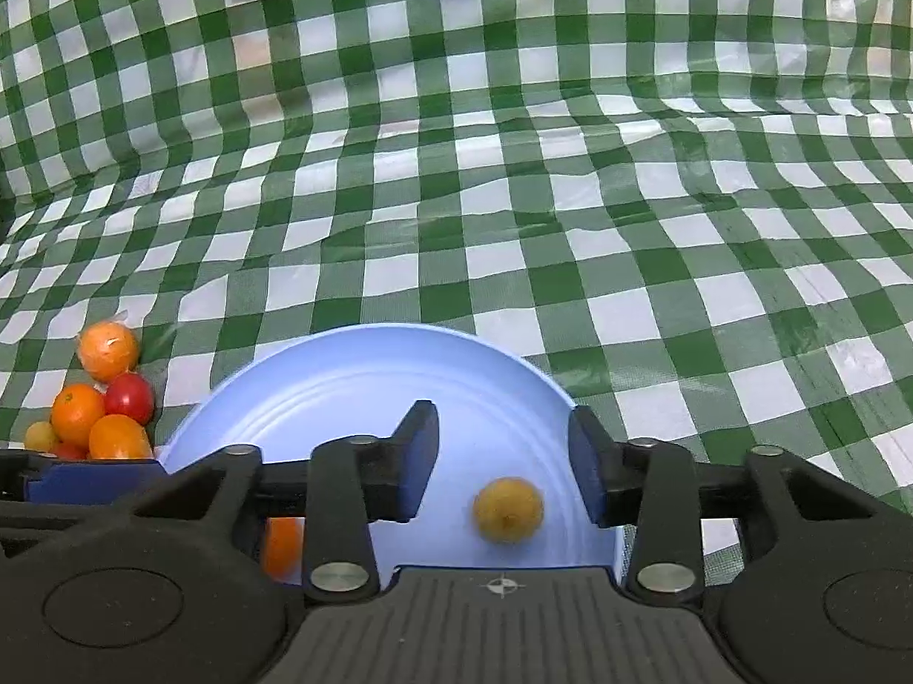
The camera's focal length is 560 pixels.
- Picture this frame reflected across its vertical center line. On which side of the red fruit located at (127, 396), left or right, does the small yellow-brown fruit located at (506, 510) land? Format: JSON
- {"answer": "left"}
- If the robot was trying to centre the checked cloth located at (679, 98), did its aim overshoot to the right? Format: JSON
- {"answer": "no"}
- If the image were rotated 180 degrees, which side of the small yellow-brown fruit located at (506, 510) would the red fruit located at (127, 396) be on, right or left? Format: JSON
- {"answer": "right"}
